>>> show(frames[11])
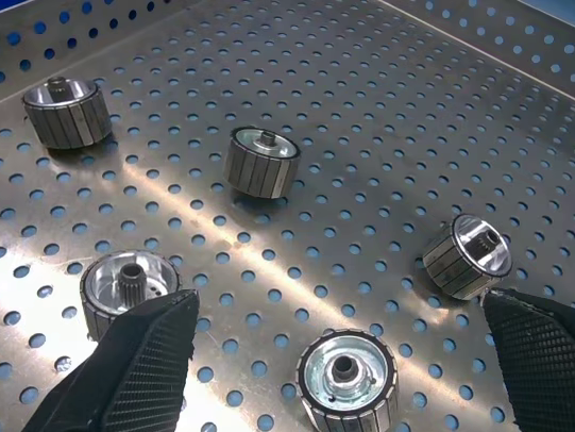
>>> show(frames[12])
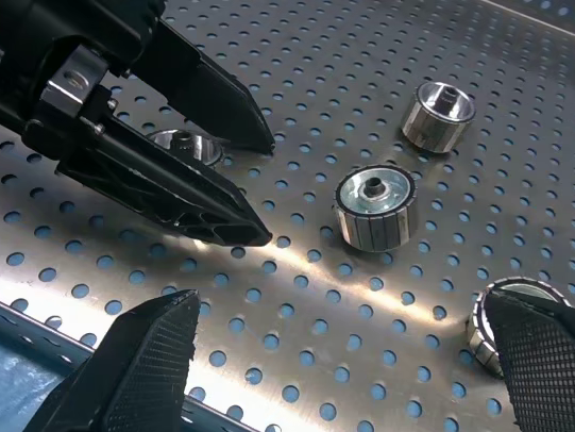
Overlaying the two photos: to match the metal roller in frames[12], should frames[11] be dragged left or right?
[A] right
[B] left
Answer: A
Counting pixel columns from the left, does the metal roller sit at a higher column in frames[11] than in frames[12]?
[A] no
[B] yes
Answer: A
